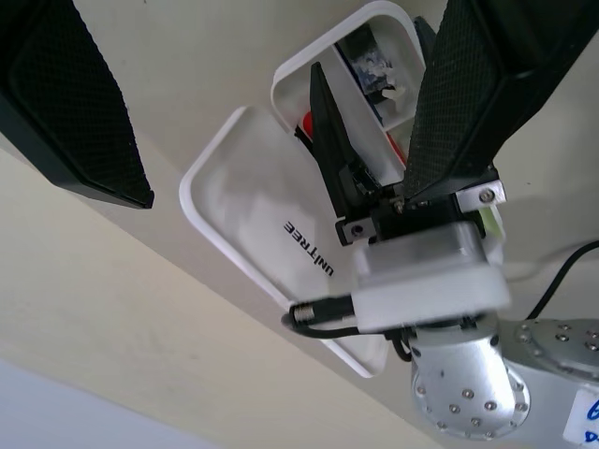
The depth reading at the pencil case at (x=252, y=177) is 20cm.
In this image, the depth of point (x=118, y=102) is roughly 8cm.
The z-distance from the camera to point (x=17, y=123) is 6cm.
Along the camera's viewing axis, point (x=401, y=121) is 24cm out.
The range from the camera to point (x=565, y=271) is 29cm.
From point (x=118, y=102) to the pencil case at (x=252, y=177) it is 12cm.
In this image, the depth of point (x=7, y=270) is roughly 37cm.
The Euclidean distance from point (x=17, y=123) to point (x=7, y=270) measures 40cm.
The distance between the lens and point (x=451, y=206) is 15cm.
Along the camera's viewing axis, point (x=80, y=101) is 7cm out.
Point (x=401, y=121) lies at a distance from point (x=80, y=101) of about 20cm.
